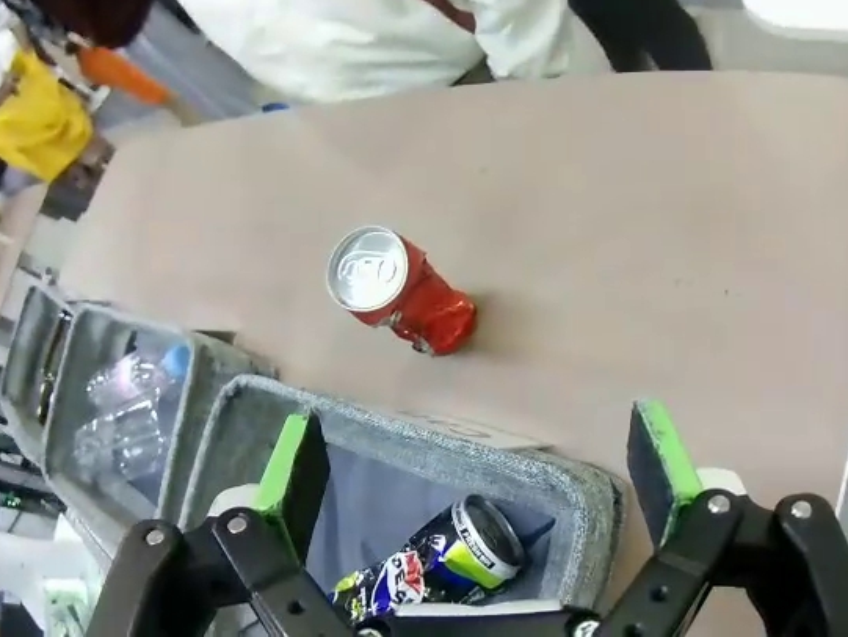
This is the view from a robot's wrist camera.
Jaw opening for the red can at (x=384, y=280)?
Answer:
1.9 in
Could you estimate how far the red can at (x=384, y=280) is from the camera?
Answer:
12.4 in
